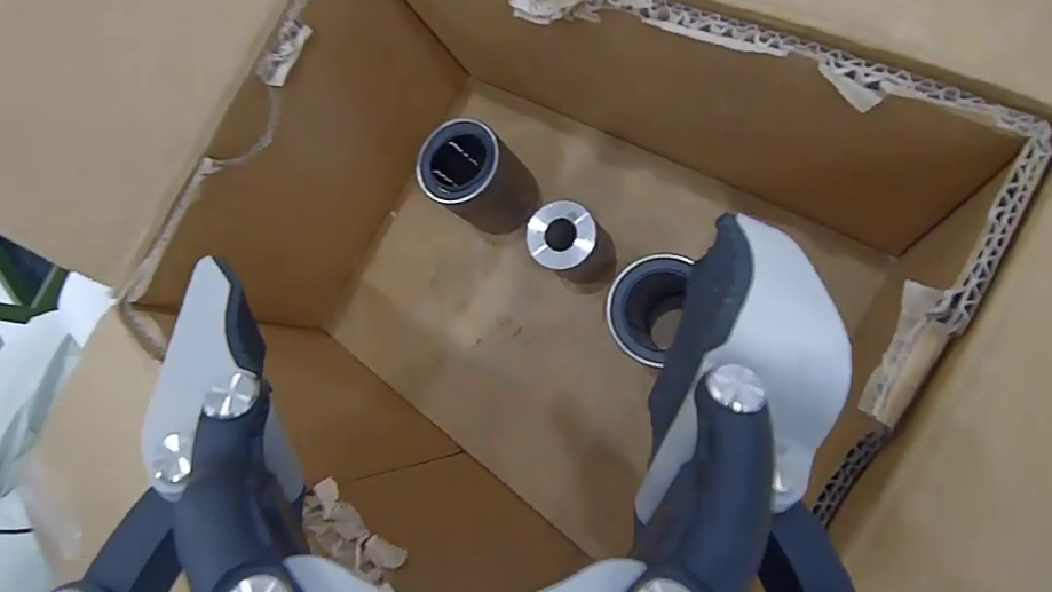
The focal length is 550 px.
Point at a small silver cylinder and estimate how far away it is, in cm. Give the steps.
Position in the image: (568, 241)
Edge pixels: (543, 266), (596, 222)
Span in pixels = √((596 − 543)² + (266 − 222)²) = 69 px
True span ≈ 3.6 cm
Distance from the camera = focal length × true span ÷ span in pixels = 550 × 3.6 ÷ 69 = 28.7 cm
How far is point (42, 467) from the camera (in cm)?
25.5
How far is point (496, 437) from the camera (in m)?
0.329
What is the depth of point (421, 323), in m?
0.369
